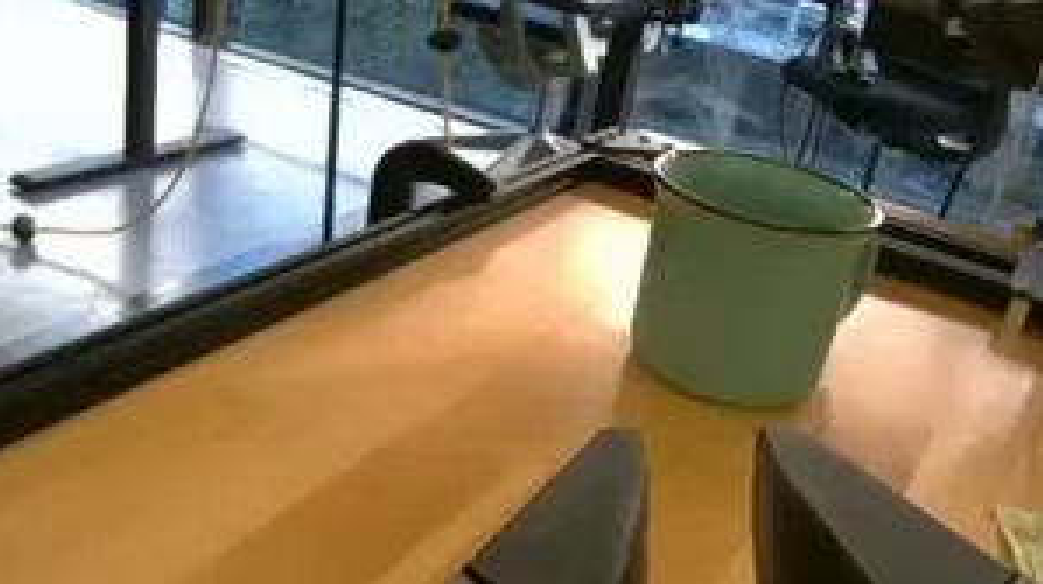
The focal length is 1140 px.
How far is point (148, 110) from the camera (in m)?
3.109
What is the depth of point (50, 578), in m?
0.351
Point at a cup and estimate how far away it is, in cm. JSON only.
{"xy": [761, 232], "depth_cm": 50.1}
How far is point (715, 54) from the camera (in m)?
3.408
